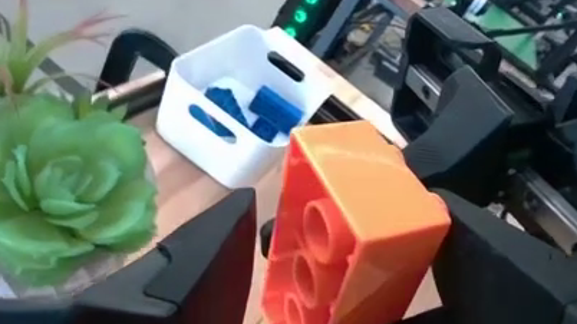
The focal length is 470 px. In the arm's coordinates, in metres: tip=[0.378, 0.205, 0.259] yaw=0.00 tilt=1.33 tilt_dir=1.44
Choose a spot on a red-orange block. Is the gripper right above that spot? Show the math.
Red-orange block: at (360, 230)
Spot straight below the gripper: (347, 212)
Error right in the image ≈ -0.008 m, after correcting for the viewing angle (in raw pixels, the point is right of the landing spot)
Error up in the image ≈ -0.020 m
Image right, in the arm's axes = (cos(yaw), sin(yaw)) = (cos(0.00), sin(0.00)) = (1.000, 0.000)
Image up, in the arm's axes = (-sin(yaw), cos(yaw)) = (0.000, 1.000)
Move = error right × image right + error up × image up = -0.008 × (1.000, 0.000) + (-0.020) × (0.000, 1.000) = (-0.008, -0.020) m
New position = tip + move = (0.378, 0.205) + (-0.008, -0.020) = (0.370, 0.185) m
Length of the move = √((-0.008)² + (-0.020)²) = 0.022 m
Lined up (within 0.02 m)? 0.022 ≥ 0.02, so no
